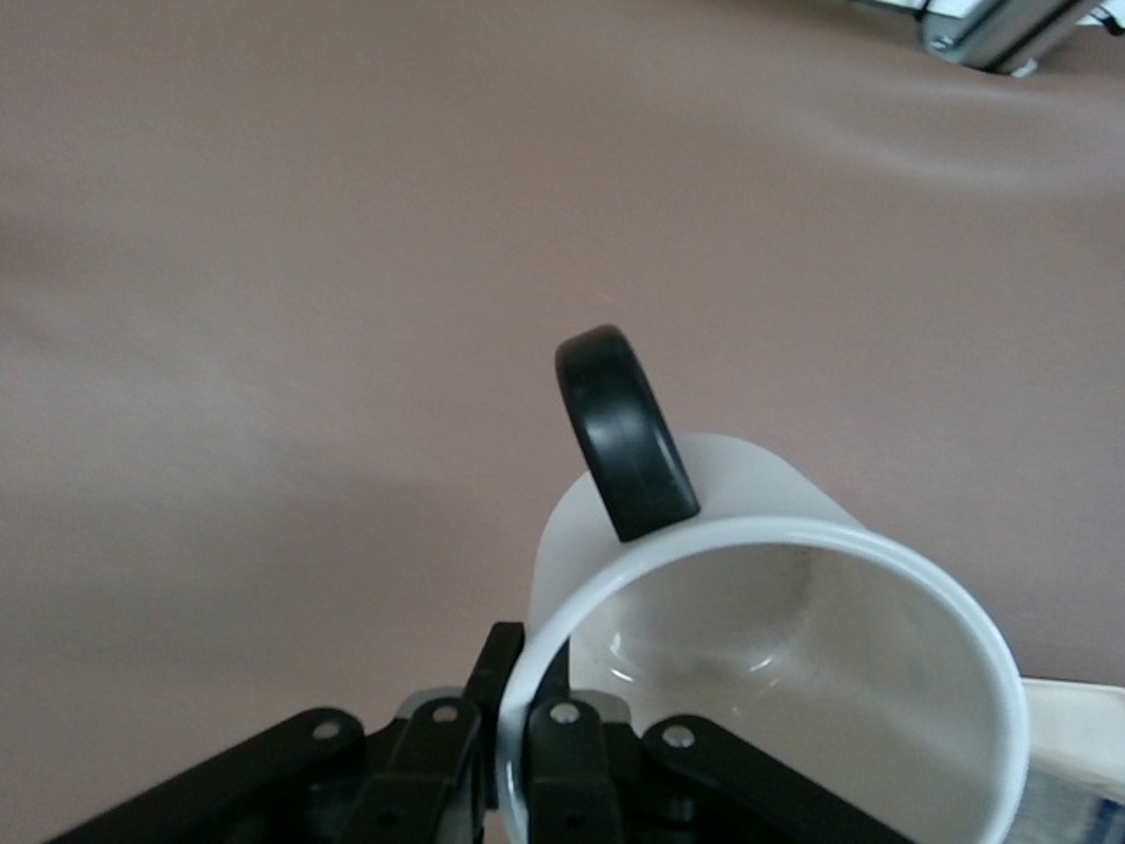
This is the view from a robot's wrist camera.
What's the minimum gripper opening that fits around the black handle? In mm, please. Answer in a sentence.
For the black handle, the width is 16 mm.
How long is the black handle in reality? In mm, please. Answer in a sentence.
The object referred to as the black handle is roughly 39 mm long.
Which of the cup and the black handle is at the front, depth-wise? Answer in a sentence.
The cup and the black handle differ in depth, and the closer of them is the black handle.
